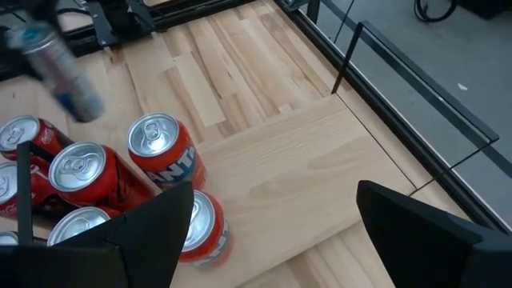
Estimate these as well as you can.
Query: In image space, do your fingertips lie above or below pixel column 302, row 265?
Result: The fingertips appear above pixel column 302, row 265 in the picture.
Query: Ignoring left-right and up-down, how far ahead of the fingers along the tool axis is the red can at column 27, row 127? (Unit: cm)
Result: 22.2 cm from the fingertips.
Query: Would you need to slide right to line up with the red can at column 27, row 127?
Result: nope
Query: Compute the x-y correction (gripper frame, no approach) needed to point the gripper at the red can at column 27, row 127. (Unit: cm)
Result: Go 30.2 cm to the left and 3.9 cm down.
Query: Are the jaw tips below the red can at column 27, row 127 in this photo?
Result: Yep.
